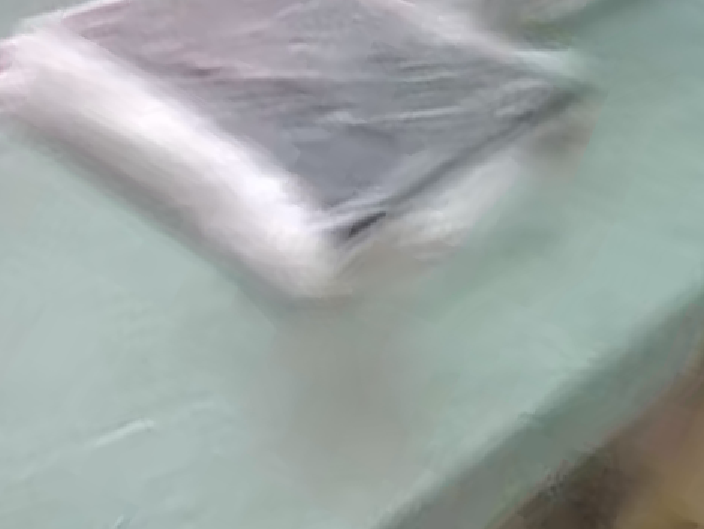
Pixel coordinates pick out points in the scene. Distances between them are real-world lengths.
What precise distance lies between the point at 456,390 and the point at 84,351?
0.242 meters

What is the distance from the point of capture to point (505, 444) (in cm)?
59.8

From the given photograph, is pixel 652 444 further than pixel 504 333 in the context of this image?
Yes

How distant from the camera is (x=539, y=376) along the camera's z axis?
62.9cm

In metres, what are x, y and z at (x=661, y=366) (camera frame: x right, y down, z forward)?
(0.214, 0.070, 0.709)

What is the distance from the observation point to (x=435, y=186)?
69.0 cm

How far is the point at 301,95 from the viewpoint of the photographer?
726 mm

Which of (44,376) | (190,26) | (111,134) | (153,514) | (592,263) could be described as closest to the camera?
(153,514)

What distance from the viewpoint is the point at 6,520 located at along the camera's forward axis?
553 mm

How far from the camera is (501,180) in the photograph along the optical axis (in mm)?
700

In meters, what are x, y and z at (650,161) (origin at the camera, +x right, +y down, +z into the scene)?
(0.231, -0.080, 0.784)

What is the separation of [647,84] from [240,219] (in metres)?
0.406

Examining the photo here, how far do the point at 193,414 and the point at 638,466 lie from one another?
1.034 metres

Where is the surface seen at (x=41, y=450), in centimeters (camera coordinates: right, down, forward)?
(-18.3, 10.9, 59.0)

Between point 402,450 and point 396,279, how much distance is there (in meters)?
0.129

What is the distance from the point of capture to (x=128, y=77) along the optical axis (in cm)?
76.2

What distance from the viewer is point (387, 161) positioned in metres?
0.692

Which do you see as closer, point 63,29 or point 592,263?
point 592,263

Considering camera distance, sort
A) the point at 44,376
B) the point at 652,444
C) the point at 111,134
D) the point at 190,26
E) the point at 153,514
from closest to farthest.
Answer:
the point at 153,514 → the point at 44,376 → the point at 111,134 → the point at 190,26 → the point at 652,444

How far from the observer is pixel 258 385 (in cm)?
62.9

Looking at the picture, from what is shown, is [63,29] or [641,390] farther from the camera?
[63,29]

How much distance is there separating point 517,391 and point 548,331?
0.054 metres

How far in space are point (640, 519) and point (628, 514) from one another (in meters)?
0.017
